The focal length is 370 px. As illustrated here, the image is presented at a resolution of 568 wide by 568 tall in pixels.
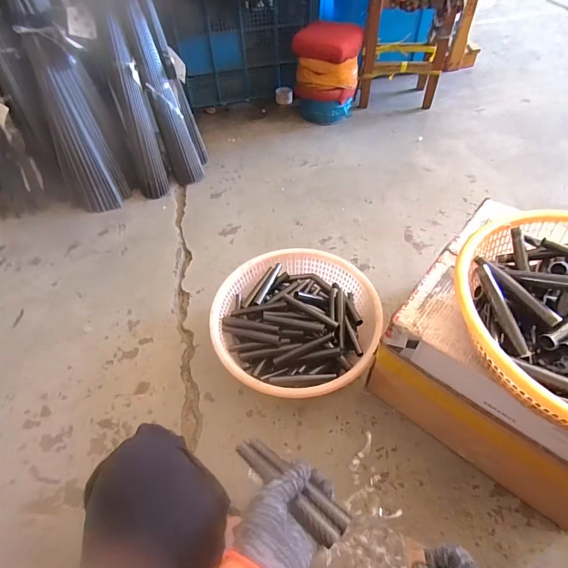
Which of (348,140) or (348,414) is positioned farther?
(348,140)

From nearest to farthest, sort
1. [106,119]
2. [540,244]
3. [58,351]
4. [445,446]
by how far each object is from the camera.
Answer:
[540,244] < [445,446] < [58,351] < [106,119]

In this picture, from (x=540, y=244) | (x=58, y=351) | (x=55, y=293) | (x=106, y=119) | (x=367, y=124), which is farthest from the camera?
(x=367, y=124)

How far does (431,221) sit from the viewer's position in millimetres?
1219

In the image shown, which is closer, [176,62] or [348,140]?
[176,62]

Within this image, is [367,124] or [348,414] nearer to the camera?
[348,414]

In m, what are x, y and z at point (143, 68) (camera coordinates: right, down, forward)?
(-0.457, -0.702, 1.199)

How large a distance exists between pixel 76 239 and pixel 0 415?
58.1 cm

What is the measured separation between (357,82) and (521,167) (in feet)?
2.415

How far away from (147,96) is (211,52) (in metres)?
0.471

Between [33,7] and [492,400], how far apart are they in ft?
5.128

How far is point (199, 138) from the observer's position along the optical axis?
4.645 feet

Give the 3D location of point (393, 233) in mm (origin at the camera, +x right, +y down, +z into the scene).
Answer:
(360, -164, 1202)

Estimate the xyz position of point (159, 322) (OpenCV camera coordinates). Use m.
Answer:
(-0.345, 0.107, 1.019)

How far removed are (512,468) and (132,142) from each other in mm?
1412

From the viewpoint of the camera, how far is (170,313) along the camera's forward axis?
3.409ft

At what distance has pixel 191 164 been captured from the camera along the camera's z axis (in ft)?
4.491

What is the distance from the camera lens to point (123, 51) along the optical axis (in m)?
1.153

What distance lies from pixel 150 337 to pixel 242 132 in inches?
39.53

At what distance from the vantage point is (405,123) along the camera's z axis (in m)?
1.589

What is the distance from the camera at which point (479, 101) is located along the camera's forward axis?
1664mm

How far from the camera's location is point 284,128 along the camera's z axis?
1593mm

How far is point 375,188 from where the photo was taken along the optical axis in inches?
52.78
